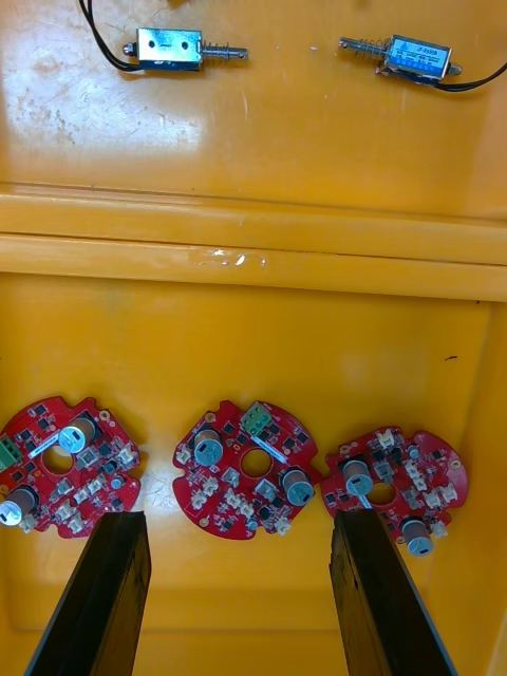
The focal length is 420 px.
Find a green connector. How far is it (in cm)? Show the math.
Position in the image: (256, 418)
Opposite edges: (245, 430), (265, 409)
Span in pixels = sqrt((265 - 245)^2 + (430 - 409)^2) = 29 px
Physical span ≈ 1.7 cm
Distance = focal length * physical span / span in pixels = 420 * 1.7 / 29 = 24.6 cm
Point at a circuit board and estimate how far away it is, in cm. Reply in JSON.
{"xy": [95, 480], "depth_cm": 24.9}
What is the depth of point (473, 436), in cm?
26.3
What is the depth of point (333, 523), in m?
0.283
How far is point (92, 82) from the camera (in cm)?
20.6
